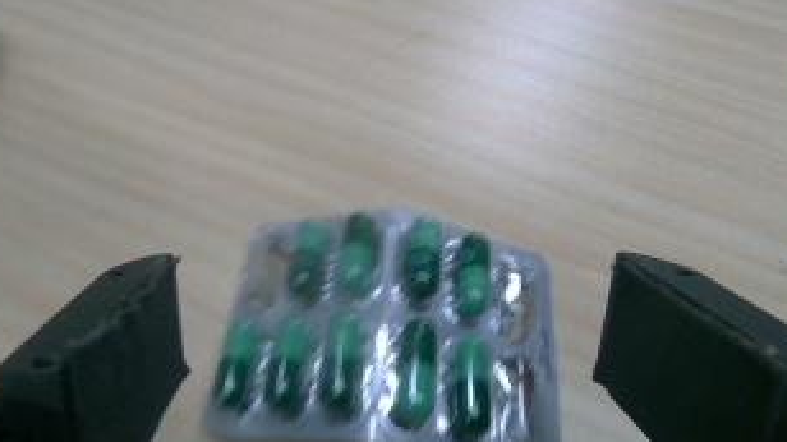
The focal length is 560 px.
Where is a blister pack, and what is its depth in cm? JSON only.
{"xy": [387, 356], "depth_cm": 11.8}
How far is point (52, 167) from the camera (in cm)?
16.6
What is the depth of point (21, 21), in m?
0.203
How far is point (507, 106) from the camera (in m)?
0.181
